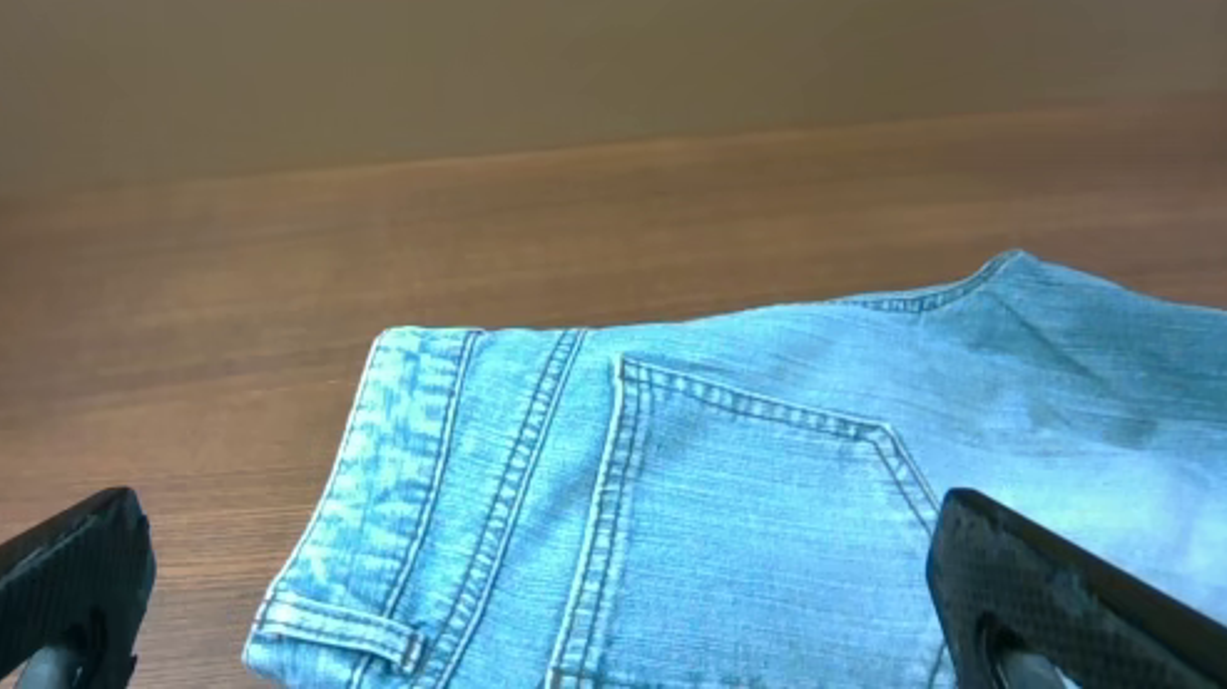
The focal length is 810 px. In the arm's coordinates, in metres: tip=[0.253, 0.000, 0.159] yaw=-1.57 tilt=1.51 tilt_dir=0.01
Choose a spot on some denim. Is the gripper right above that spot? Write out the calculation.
Denim: pixel (630, 501)
Spot straight below the gripper: below the picture
Error right in the picture: about 0.020 m
Error up in the picture: about 0.139 m
Picture right, in the arm's axes = (cos(yaw), sin(yaw)) = (cos(-1.57), sin(-1.57)) = (0.001, -1.000)
Picture up, in the arm's axes = (-sin(yaw), cos(yaw)) = (1.000, 0.001)
Move = error right * picture right + error up * picture up = 0.020 * (0.001, -1.000) + 0.139 * (1.000, 0.001) = (0.139, -0.020) m
New position = tip + move = (0.253, 0.000) + (0.139, -0.020) = (0.392, -0.020) m
Length of the move = sqrt(0.139^2 + (-0.020)^2) = 0.140 m
Lined up (within 0.02 m)? 0.140 >= 0.02, so no
